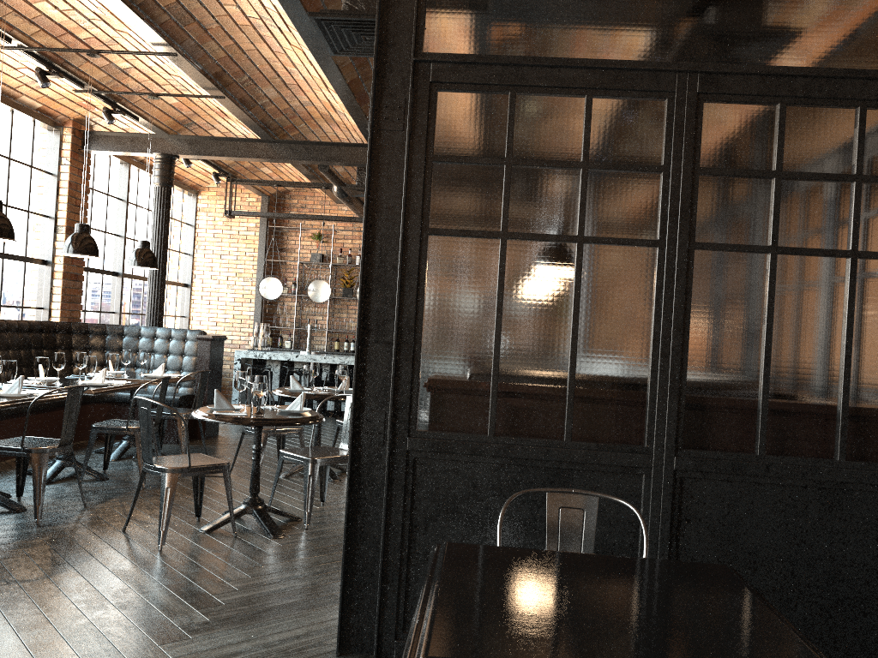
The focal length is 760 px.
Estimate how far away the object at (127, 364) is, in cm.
708.7
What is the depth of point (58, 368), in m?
5.93
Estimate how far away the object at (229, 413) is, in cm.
477.6
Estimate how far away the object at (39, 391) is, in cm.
528.8
